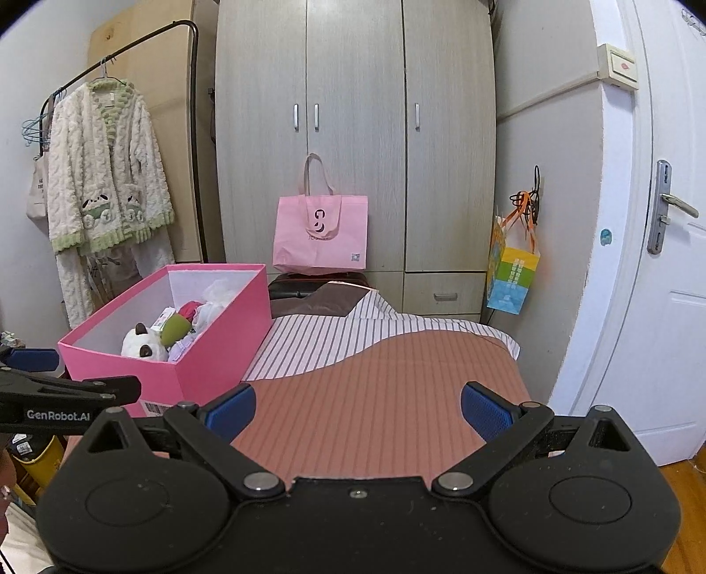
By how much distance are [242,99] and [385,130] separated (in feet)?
1.768

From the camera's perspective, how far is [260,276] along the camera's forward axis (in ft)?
1.586

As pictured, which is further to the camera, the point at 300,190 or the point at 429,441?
the point at 300,190

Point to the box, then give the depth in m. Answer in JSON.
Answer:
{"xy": [212, 353], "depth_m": 0.328}

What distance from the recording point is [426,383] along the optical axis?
1.380ft

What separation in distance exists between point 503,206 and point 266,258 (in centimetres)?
91.4

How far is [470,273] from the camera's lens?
4.173 feet

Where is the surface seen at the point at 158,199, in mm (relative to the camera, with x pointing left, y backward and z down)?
(782, -1067, -443)

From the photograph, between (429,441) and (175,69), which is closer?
(429,441)

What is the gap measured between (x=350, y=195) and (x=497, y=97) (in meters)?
0.753

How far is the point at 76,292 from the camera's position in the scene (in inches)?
32.89

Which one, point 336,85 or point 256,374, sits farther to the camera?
point 336,85

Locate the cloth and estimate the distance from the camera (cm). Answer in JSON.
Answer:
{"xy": [397, 384], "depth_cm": 41.7}

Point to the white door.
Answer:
(662,264)

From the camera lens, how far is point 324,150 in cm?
105.7

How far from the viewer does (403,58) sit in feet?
2.989

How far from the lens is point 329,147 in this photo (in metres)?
1.052

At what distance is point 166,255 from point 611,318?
1.604 meters

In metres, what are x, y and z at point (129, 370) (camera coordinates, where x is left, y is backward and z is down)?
(0.227, -0.266, 0.057)

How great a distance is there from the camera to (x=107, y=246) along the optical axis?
0.878 meters
